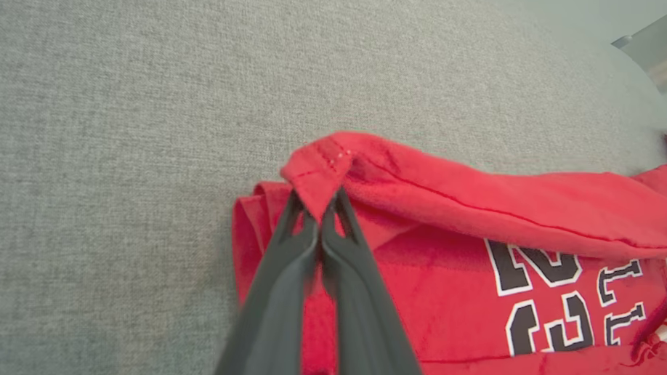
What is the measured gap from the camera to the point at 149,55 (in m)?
0.144

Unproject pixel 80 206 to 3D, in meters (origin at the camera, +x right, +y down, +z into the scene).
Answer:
(-0.087, 0.007, 0.116)

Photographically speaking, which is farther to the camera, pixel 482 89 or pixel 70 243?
pixel 482 89

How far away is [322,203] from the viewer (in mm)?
89

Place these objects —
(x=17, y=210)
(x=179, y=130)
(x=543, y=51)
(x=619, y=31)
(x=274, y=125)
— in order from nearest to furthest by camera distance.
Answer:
(x=17, y=210), (x=179, y=130), (x=274, y=125), (x=543, y=51), (x=619, y=31)

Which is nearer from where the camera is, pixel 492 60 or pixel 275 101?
pixel 275 101

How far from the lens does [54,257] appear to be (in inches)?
4.26

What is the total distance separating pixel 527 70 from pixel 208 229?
0.991 ft

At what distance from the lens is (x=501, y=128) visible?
0.254m

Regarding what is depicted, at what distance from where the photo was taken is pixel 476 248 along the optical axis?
20.0 cm

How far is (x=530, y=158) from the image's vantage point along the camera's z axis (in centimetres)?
26.0

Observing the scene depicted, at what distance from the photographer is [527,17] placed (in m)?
0.380

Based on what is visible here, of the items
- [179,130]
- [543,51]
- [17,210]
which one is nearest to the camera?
[17,210]

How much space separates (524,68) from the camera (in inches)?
12.18

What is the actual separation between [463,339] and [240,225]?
4.86 inches

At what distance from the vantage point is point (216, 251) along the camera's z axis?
0.134 meters

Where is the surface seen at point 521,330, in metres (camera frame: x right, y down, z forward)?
(0.102, 0.077, 0.202)

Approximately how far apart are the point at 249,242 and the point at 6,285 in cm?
7.7

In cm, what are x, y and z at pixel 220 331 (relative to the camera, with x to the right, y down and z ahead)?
(-4.1, 5.2, 12.7)

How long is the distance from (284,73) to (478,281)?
0.489 feet

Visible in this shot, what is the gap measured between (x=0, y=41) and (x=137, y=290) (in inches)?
4.19

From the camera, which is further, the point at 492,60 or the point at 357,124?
the point at 492,60

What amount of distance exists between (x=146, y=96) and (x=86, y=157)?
0.034 m
